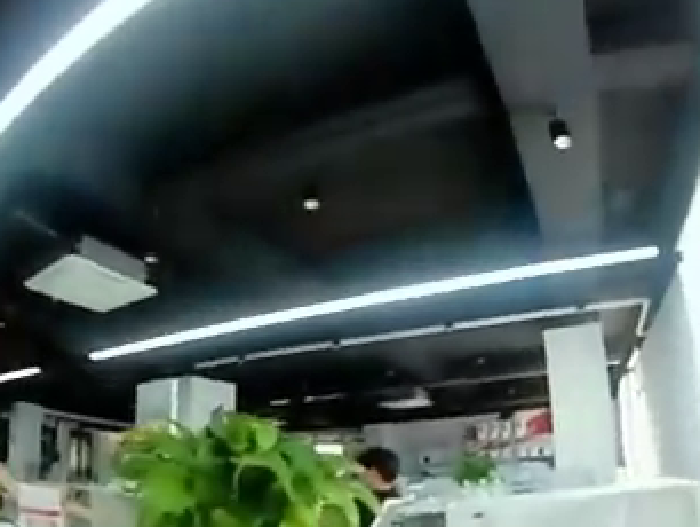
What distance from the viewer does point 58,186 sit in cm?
287.5

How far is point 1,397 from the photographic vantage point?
461.8cm

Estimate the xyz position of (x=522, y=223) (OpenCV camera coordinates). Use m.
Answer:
(1.252, -0.319, 3.393)

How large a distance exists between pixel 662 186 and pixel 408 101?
1956 mm

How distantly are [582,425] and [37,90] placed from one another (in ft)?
17.251

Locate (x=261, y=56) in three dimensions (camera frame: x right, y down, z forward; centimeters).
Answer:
(-42.5, -103.2, 221.4)

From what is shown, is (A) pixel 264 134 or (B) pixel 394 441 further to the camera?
(B) pixel 394 441

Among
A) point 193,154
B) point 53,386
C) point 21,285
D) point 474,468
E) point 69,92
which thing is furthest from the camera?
point 53,386

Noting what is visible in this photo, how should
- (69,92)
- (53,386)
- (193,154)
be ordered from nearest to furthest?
1. (69,92)
2. (193,154)
3. (53,386)

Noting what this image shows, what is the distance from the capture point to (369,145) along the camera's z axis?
9.162ft

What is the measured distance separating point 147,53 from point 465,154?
1866 millimetres

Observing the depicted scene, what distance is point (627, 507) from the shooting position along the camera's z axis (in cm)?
71.2

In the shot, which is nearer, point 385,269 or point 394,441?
point 385,269

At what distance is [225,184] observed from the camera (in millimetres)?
3043

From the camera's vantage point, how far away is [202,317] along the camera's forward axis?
15.022ft

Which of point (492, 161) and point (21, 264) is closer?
point (492, 161)

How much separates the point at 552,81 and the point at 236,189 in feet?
6.575

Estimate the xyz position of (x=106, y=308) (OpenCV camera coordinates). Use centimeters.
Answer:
(-226.6, 34.6, 411.1)

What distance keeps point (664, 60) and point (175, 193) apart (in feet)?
10.010

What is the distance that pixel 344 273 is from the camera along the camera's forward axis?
402.0 centimetres

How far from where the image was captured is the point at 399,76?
7.681 feet

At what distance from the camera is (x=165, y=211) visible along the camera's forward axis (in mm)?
3245

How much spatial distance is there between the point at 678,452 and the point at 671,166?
272.8 centimetres
